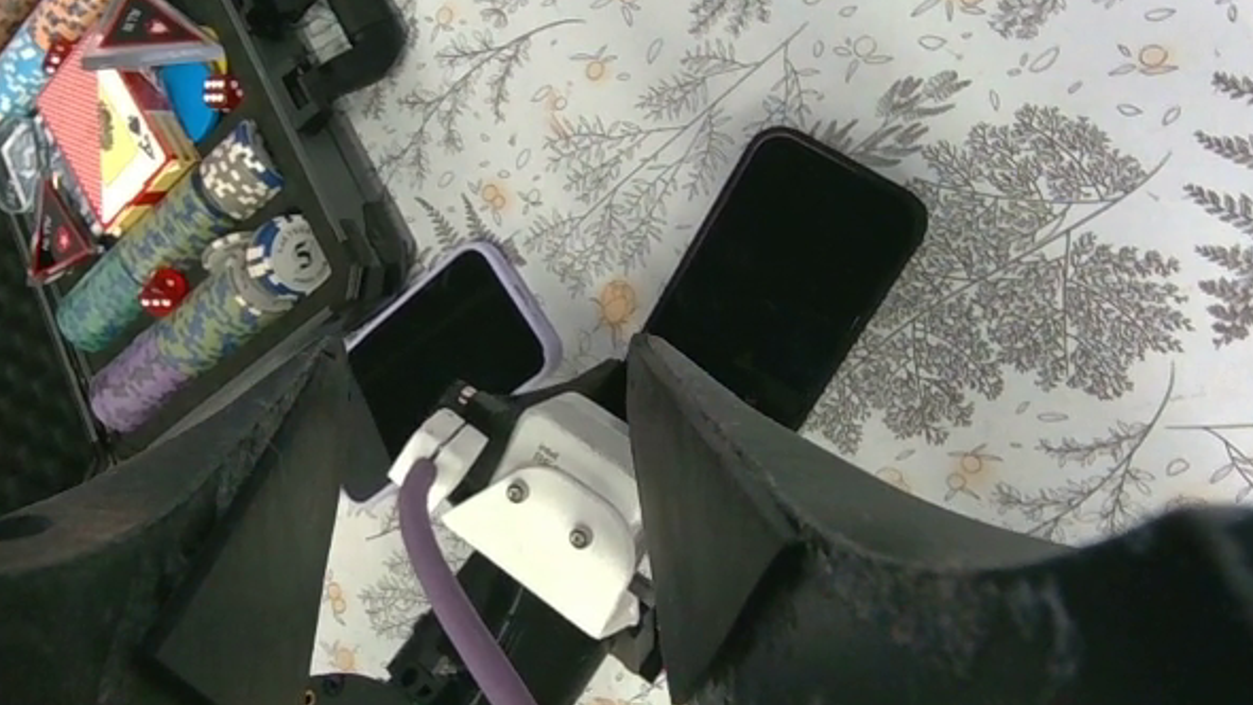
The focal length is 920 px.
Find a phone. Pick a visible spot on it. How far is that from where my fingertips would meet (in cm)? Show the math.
Where the fingertips would meet: pixel (485, 355), depth ~ 14.9 cm
Phone: pixel (810, 236), depth ~ 36.3 cm
Ahead = object depth - fingertip depth = 36.3 - 14.9 = 21.4 cm
Right of the fingertips ~ 12.7 cm
Down from the fingertips ~ -2.0 cm
Total distance = sqrt(ahead**2 + right**2 + down**2) = sqrt(21.4**2 + 12.7**2 + (-2.0)**2) = 25.0 cm
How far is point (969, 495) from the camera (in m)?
0.343
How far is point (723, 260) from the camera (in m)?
0.381
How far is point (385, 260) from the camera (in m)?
0.445
